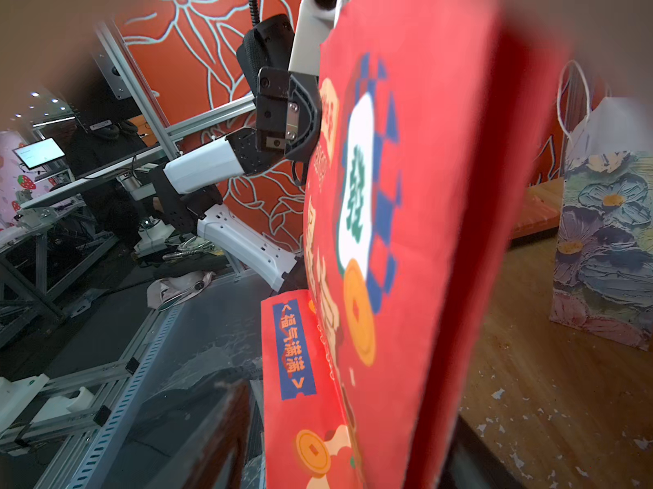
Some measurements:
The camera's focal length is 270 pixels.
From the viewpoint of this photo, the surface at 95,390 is 26 inches away.
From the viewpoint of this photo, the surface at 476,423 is 15 inches away.
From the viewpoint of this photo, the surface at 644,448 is 12 inches away.
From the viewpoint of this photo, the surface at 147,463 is 19 inches away.
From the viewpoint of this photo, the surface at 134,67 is 24 inches away.
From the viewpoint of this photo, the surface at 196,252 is 37 inches away.
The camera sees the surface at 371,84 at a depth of 3 inches.
